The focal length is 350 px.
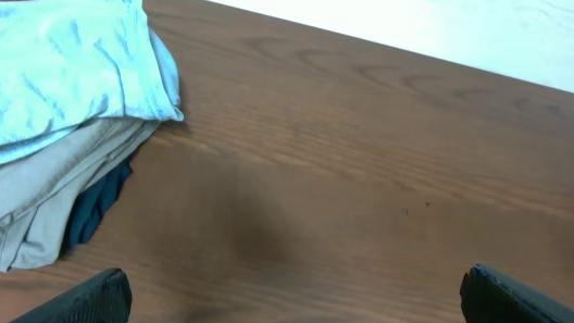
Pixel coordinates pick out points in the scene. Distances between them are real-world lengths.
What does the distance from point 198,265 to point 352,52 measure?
0.48m

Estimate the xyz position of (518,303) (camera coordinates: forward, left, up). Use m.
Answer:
(0.072, -0.048, -0.030)

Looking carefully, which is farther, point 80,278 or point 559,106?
point 559,106

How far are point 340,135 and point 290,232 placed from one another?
0.18 m

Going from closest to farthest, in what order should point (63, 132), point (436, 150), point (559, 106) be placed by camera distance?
1. point (63, 132)
2. point (436, 150)
3. point (559, 106)

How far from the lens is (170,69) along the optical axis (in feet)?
1.39

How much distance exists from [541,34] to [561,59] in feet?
0.28

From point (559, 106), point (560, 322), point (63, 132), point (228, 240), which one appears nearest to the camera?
point (560, 322)

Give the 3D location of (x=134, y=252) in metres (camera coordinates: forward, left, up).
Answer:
(0.366, 0.156, -0.094)

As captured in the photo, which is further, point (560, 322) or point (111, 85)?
point (111, 85)

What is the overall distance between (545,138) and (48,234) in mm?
764

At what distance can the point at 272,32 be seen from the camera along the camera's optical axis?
65.1 cm

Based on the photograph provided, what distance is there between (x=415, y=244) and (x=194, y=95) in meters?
0.37

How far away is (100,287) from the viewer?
8.3cm

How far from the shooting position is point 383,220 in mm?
452

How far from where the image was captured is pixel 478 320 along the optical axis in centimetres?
8.7

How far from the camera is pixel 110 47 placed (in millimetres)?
355

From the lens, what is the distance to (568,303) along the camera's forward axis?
432mm

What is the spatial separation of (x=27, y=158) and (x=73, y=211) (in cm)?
6.3

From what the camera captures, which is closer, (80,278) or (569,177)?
(80,278)

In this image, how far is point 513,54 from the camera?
68.9 centimetres

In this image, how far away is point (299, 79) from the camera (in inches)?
22.97

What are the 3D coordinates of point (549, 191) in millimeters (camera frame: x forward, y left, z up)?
(547, -420, -49)
